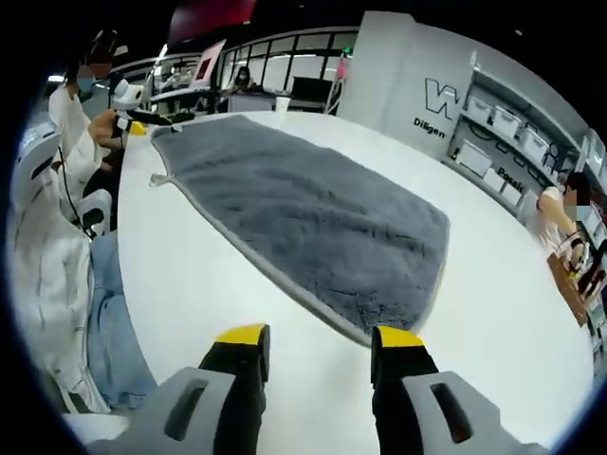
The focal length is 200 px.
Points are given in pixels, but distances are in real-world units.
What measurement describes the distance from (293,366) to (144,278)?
14.1 centimetres

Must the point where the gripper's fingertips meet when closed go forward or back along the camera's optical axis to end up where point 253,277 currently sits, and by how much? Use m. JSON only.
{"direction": "forward", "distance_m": 0.029}

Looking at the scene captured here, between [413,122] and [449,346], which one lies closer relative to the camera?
[449,346]

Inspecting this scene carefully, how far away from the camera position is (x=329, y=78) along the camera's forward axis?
10.165ft

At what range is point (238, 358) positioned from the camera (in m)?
0.070

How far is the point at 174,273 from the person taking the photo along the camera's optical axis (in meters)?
0.138

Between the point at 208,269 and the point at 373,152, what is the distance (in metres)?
0.579

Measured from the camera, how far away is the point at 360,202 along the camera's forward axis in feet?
0.906

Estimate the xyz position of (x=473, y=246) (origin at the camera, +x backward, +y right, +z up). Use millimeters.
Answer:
(-279, 290, -20)

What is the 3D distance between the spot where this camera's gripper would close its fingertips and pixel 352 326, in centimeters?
2.3

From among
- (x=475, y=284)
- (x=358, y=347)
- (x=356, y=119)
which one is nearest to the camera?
(x=358, y=347)

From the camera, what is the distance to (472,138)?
1692mm

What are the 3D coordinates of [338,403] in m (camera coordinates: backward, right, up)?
(-0.094, 0.015, -0.106)

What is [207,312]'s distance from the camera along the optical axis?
12.3 cm

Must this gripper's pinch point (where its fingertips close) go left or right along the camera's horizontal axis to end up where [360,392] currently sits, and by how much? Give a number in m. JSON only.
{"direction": "right", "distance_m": 0.020}

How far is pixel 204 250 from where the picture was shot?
0.164 m

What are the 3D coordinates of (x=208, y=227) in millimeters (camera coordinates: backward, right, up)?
(-186, -108, 8)

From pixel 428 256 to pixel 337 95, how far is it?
3.016m

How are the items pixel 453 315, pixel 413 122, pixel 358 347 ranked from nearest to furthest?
pixel 358 347 → pixel 453 315 → pixel 413 122

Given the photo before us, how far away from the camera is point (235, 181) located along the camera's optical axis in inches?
10.16

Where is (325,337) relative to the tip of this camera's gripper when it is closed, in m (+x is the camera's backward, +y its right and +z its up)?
(-0.002, -0.003, -0.017)

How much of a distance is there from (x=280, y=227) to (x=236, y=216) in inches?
1.98

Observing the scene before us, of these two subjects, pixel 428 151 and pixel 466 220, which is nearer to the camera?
pixel 466 220

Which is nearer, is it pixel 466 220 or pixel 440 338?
pixel 440 338

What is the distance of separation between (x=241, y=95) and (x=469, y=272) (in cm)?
308.1

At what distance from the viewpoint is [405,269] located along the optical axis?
19.1cm

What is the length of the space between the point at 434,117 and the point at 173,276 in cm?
293.2
